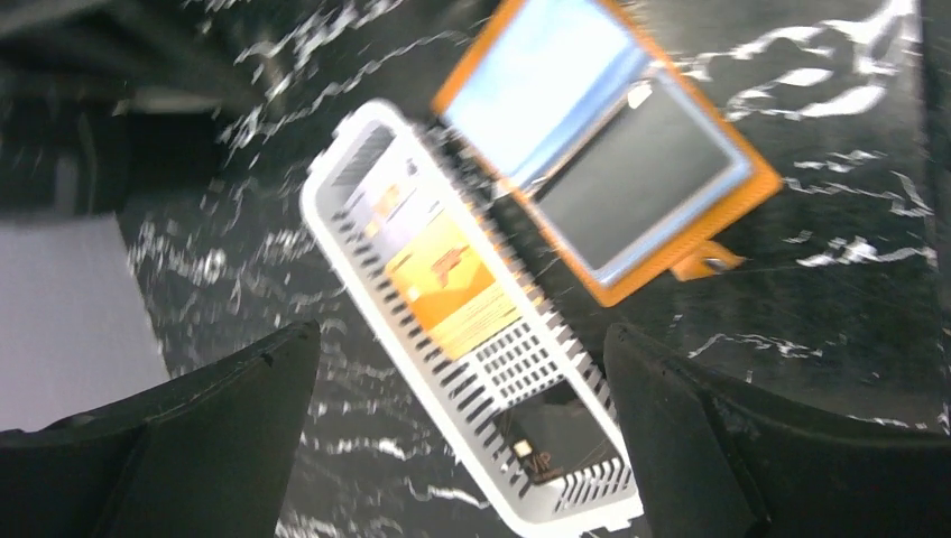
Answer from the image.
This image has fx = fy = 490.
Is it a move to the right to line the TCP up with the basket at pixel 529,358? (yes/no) yes
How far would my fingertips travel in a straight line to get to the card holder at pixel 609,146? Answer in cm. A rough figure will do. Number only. 14
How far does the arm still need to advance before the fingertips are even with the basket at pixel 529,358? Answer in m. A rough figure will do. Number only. 0.07
